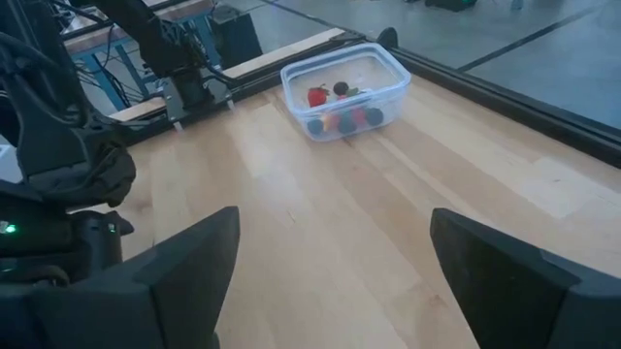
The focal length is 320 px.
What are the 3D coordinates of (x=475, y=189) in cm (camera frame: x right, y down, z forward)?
(18.1, 1.8, 34.1)

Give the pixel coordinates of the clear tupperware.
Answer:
[342,91]

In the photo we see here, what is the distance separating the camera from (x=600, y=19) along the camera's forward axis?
233.6cm

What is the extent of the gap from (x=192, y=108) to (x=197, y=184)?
0.21 meters

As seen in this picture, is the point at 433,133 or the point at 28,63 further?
the point at 433,133

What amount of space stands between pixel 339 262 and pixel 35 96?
0.984 feet

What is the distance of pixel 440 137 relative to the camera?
0.42 m

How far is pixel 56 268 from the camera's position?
218 millimetres

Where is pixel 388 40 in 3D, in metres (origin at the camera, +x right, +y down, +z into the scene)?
(0.160, -0.273, 0.641)

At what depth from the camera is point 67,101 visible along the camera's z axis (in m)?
0.26

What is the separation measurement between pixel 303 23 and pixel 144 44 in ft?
11.00

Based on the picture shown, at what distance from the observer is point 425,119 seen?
1.488ft

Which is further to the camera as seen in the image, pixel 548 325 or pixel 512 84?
pixel 512 84

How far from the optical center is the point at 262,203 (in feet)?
1.31

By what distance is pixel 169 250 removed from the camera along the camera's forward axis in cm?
7.2

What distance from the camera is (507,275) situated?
72 millimetres

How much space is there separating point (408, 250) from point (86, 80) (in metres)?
2.19

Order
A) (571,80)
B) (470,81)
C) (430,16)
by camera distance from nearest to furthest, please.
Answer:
(470,81) → (571,80) → (430,16)
